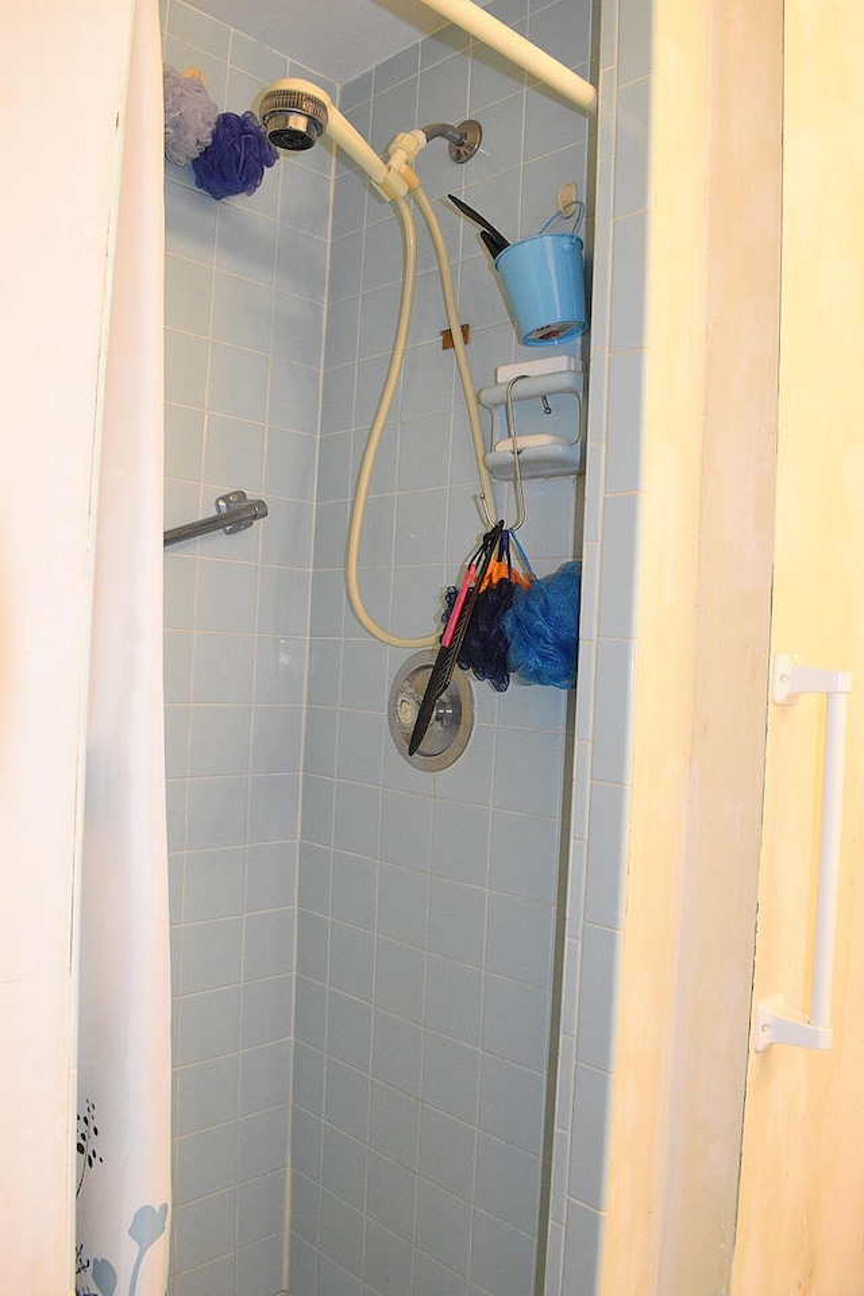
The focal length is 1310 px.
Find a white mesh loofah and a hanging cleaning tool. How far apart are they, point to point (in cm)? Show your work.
White mesh loofah: at (186, 116), depth ≈ 182.9 cm
Hanging cleaning tool: at (454, 633), depth ≈ 177.3 cm
Gap across the image ≈ 81.0 cm
Depth gap = 182.9 - 177.3 = 5.6 cm
Distance = √(gap across the image² + depth gap²) = √(81.0² + 5.6²) = 81.2 cm
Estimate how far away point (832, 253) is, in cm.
147.7
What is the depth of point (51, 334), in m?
1.012
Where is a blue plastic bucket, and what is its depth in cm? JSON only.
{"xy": [544, 288], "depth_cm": 167.1}
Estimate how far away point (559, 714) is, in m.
1.778
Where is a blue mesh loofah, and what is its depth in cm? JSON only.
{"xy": [546, 629], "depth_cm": 164.2}
